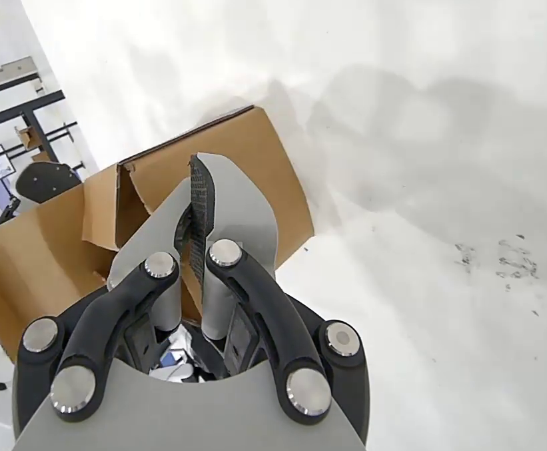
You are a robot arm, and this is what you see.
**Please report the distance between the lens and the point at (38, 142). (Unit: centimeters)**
About 103.2 centimeters

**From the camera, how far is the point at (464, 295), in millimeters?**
About 144 millimeters

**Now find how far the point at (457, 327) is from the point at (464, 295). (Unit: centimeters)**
About 2.0 centimeters

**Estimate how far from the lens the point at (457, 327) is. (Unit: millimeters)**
About 156 millimeters

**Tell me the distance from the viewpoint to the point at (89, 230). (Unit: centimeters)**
About 15.9 centimeters

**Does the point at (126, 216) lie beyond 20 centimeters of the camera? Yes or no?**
No

